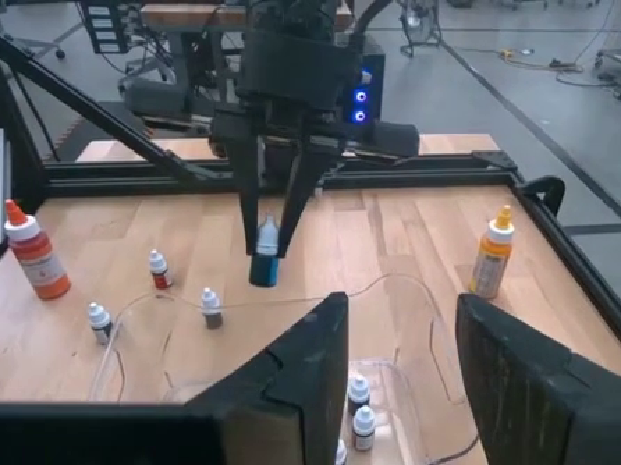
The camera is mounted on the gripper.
depth at the bottle @ 29,242: 458 mm
length (the bottle @ 29,242): 115 mm
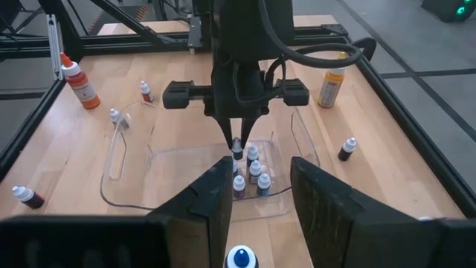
depth at the small bottle @ 25,194: 339 mm
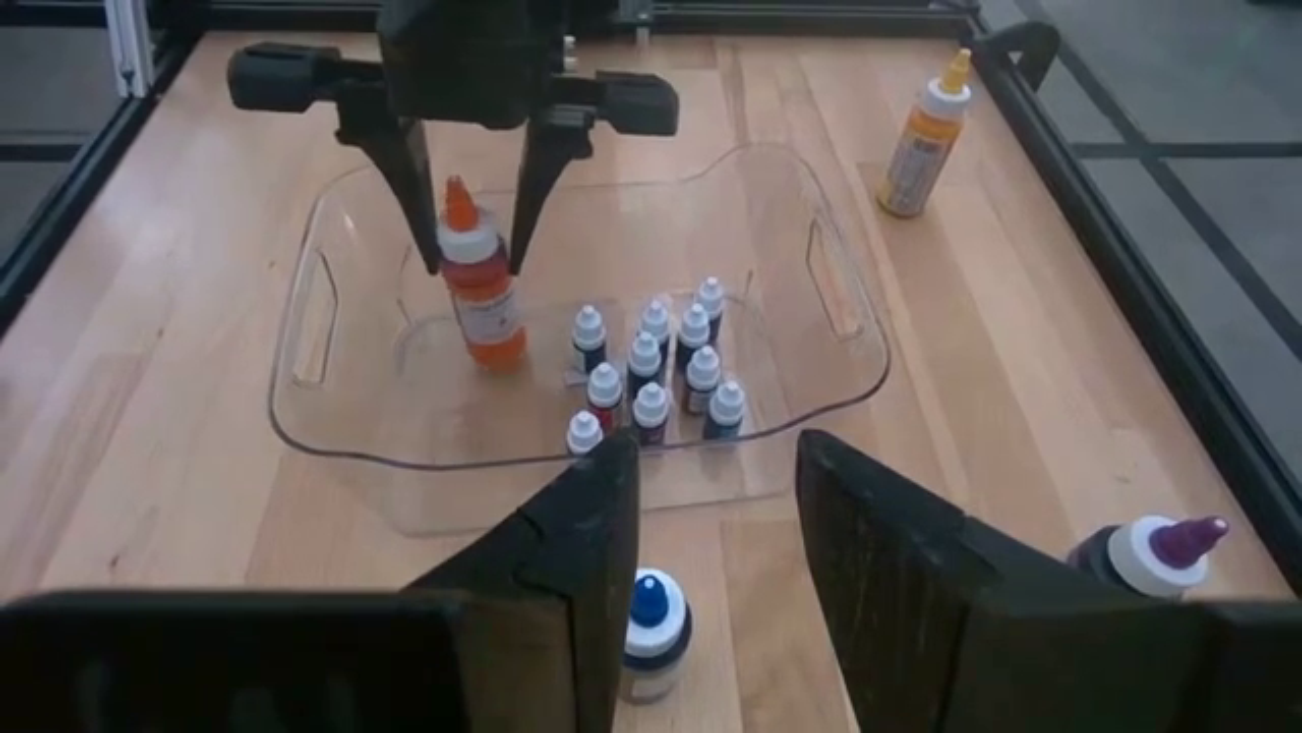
depth at the taller red-orange bottle @ 477,267: 322 mm
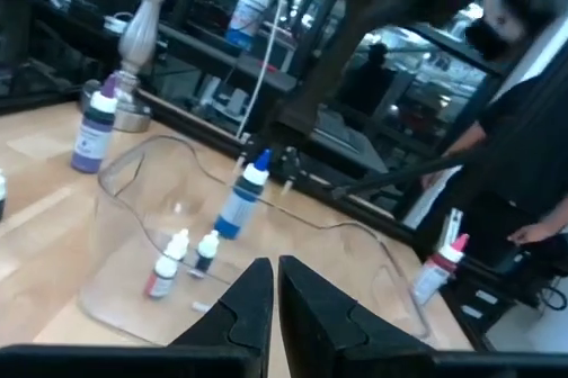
depth at the blue bottle @ 237,209: 450 mm
